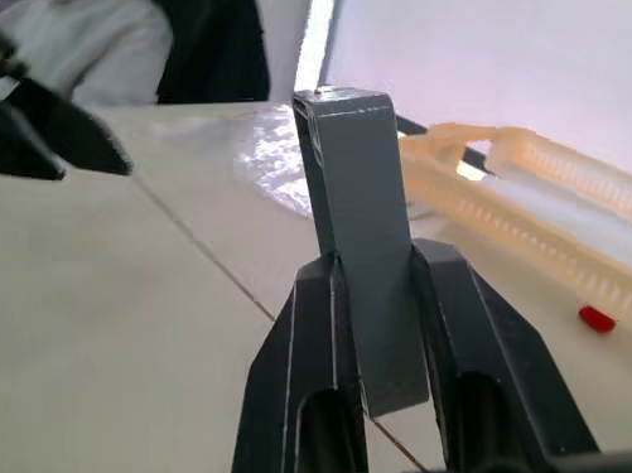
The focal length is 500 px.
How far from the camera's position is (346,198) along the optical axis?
0.096m

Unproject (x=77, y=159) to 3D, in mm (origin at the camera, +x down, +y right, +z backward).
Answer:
(-41, -126, -265)

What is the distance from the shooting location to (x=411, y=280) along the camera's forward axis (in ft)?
0.322

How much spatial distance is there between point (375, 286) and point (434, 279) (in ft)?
0.059

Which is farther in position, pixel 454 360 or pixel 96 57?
pixel 96 57

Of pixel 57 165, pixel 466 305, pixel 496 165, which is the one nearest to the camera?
pixel 466 305

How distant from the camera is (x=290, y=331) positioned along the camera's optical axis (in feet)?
0.250

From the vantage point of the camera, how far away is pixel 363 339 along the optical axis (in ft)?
0.327

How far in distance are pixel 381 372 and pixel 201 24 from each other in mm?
913

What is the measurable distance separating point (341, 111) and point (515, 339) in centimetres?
5.2

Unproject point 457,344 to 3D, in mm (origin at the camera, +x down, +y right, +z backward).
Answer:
(15, 19, -66)

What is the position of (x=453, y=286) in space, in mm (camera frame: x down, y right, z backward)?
(8, 22, -79)

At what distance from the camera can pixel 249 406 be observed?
66 millimetres

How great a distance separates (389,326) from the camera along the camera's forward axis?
0.327 ft

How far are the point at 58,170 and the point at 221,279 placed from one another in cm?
21.0

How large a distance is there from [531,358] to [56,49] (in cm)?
93.0

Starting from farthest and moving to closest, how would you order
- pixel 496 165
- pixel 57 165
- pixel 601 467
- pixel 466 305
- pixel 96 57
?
pixel 96 57 → pixel 496 165 → pixel 57 165 → pixel 466 305 → pixel 601 467

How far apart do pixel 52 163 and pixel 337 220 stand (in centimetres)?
15.7

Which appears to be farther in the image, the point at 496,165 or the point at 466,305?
the point at 496,165

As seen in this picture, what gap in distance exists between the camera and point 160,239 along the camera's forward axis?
434mm

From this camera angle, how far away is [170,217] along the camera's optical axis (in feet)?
1.543

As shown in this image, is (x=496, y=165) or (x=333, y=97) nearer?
(x=333, y=97)

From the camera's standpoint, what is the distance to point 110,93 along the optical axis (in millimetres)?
839
